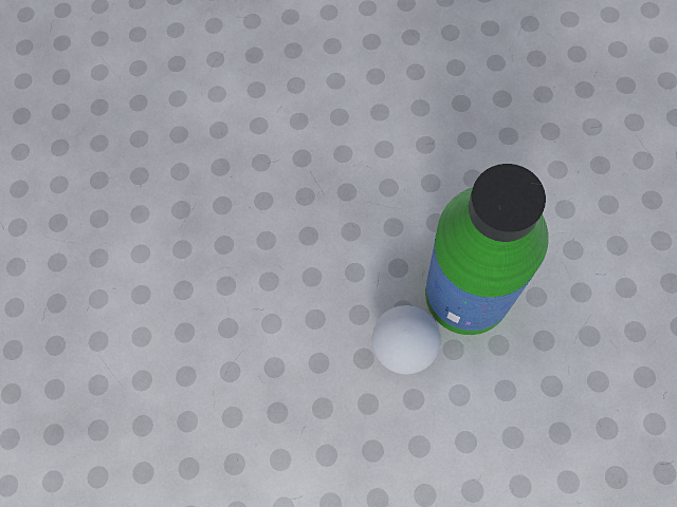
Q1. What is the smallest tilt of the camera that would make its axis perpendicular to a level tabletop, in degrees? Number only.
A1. 17

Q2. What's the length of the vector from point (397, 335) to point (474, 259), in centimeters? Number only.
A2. 10

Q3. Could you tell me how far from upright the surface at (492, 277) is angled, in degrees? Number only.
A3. 22

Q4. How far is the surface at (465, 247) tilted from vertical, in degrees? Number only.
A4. 22

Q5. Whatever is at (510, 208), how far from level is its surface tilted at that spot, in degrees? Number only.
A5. 0

